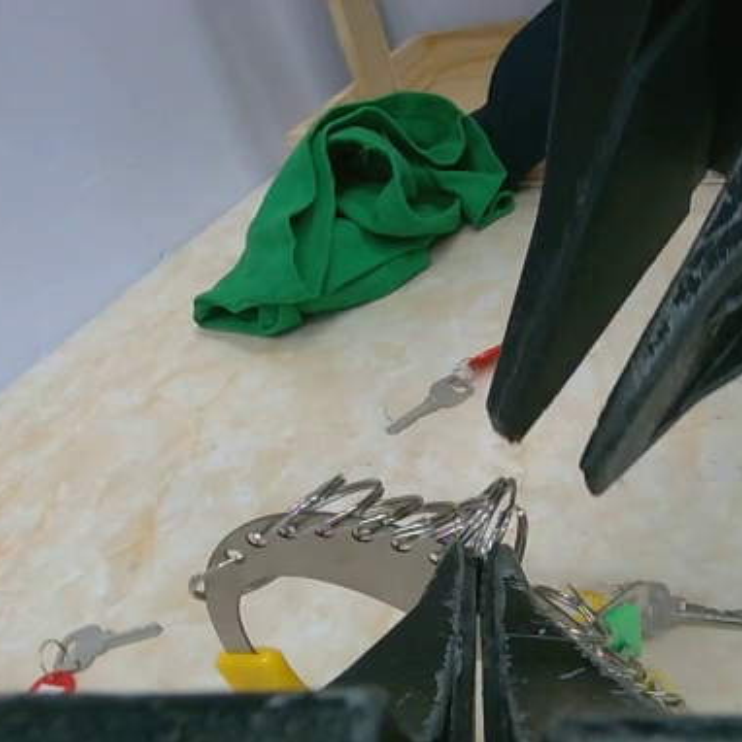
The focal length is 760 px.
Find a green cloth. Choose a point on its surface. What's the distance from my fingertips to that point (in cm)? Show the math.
Where the fingertips would meet: pixel (482, 565), depth: about 14.9 cm
Green cloth: pixel (387, 173), depth: about 49.4 cm
Ahead = object depth - fingertip depth = 49.4 - 14.9 = 34.5 cm
Right of the fingertips: about -6.0 cm
Down from the fingertips: about -21.1 cm
Total distance = sqrt(ahead^2 + right^2 + down^2) = sqrt(34.5^2 + (-6.0)^2 + (-21.1)^2) = 40.9 cm
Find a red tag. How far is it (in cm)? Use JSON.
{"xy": [61, 678], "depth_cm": 34.4}
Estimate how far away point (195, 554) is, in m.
0.382
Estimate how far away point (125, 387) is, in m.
0.524
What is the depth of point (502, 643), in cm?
9.9
